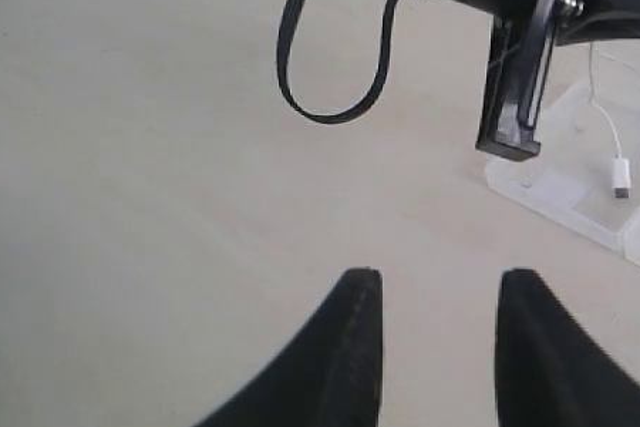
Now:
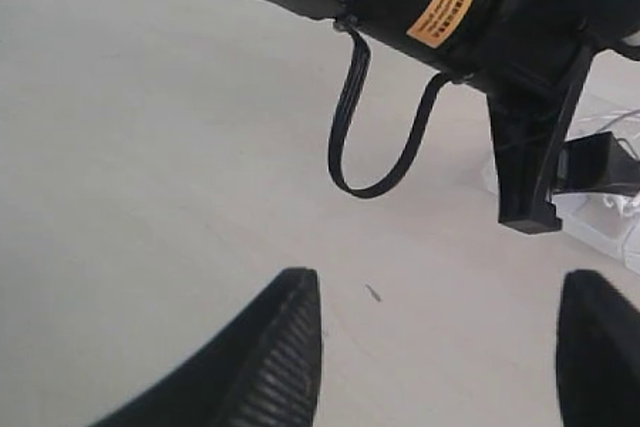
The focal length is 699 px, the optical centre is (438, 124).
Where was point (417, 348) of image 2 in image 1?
[426, 338]
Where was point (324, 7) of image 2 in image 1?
moved
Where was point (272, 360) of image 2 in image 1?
on the gripper
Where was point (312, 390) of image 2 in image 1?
on the gripper
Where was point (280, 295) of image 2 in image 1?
on the gripper
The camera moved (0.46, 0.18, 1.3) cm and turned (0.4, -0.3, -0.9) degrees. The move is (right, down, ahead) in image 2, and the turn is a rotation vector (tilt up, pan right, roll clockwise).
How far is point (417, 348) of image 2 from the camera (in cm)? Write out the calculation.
In image 1: (426, 338)
Lens distortion: small
Corrected for the turn = (426, 338) rotated by (-0.4, 0.3, 0.9) degrees = (426, 343)
Shift in x = 426 - 417 = 9 px, too small to triangulate
Estimated depth ≈ 34.6 cm
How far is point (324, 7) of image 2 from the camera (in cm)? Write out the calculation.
In image 1: it moved, so can't triangulate
Estimated depth ≈ 24.4 cm
